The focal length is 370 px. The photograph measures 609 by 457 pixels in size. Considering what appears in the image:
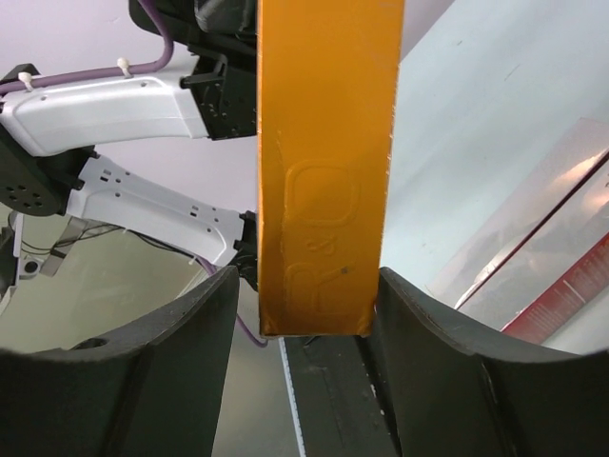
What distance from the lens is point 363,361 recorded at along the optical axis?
43.6 centimetres

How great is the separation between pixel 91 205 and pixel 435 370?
42.2cm

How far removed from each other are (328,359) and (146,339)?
1.407ft

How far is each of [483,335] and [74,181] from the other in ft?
1.39

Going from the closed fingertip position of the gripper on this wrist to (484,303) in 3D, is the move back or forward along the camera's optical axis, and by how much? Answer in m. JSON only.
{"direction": "forward", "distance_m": 0.150}

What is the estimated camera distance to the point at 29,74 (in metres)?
0.34

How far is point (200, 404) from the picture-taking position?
96 mm

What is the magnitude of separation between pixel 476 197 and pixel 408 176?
0.12 metres

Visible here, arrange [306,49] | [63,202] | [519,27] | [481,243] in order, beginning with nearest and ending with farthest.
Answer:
[306,49] → [481,243] → [63,202] → [519,27]

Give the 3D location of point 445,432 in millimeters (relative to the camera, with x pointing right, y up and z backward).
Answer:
(27, -40, -72)

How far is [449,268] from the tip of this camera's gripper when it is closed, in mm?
230

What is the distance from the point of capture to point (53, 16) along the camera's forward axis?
0.58m

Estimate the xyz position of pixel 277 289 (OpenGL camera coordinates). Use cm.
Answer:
(-1.0, -1.9, -11.9)

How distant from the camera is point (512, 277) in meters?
0.29

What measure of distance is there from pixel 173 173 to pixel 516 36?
631 mm

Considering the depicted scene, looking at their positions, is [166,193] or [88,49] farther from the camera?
[88,49]

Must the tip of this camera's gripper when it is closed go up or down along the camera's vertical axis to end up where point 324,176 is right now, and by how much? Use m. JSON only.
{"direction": "up", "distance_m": 0.033}

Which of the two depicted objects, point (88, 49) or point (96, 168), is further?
point (88, 49)

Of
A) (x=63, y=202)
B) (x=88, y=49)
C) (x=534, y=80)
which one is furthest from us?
(x=88, y=49)

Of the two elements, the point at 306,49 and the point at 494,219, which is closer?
the point at 306,49

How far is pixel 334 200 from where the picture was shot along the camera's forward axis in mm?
111

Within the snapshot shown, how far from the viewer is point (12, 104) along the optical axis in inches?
12.51

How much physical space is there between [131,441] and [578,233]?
0.31 m

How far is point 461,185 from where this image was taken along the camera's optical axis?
0.45 metres

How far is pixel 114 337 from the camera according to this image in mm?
79

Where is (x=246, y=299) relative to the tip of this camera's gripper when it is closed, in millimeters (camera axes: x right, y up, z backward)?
(-120, -117, -579)

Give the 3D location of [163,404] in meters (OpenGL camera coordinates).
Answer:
(-0.029, -0.034, -0.073)
